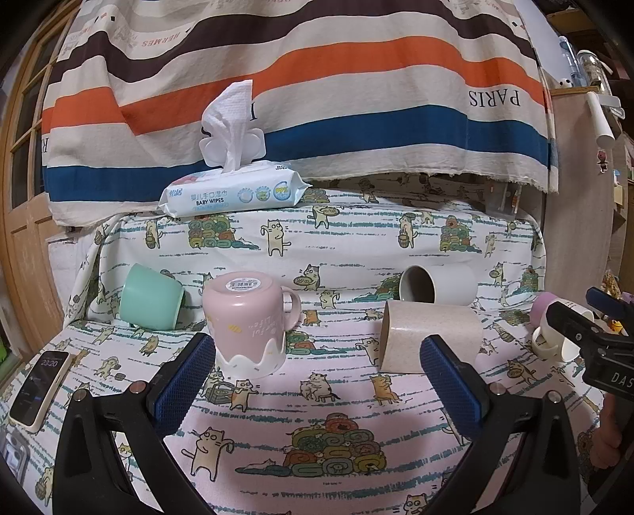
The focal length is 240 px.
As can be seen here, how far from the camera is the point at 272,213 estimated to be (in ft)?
1.085

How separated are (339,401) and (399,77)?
0.455 metres

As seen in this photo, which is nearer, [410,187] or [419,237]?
[419,237]

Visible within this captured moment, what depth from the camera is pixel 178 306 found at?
0.303 m

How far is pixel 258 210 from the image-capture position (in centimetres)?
33.4

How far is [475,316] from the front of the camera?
0.691ft

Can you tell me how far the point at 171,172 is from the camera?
13.80 inches

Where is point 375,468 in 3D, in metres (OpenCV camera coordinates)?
(0.044, 0.149, 0.128)

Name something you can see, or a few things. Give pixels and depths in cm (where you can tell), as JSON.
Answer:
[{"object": "phone", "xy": [40, 386]}, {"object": "beige speckled cup", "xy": [409, 333], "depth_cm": 20.7}, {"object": "striped cloth", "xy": [317, 99], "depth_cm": 33.0}, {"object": "mint cup", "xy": [151, 297], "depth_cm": 28.2}, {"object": "white cup", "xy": [438, 283], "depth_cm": 29.5}, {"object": "pink mug", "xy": [250, 321], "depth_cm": 20.5}]

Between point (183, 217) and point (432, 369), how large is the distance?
1.155 ft

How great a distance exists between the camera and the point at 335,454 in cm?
14.3

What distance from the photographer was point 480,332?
194 millimetres

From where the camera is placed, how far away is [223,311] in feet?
0.662

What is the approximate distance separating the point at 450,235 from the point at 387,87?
0.269 m

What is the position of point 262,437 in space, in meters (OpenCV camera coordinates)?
(-0.043, 0.139, 0.157)

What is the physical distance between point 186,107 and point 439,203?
19.79 inches

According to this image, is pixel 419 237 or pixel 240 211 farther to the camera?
pixel 419 237

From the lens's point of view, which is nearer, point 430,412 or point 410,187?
point 430,412
